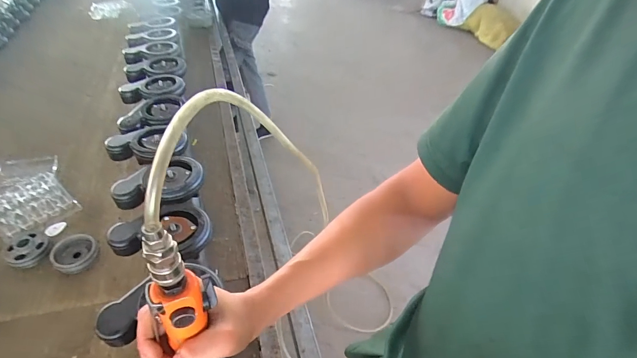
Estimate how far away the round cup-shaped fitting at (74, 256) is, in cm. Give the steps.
Endpoints: (49, 254), (98, 254)
True span ≈ 10.7 cm
Span in the image = 98 - 49 = 49 px
Focal length ≈ 340 px
Distance from the camera = focal length · true span / span in the image = 340 · 10.7 / 49 = 74.2 cm
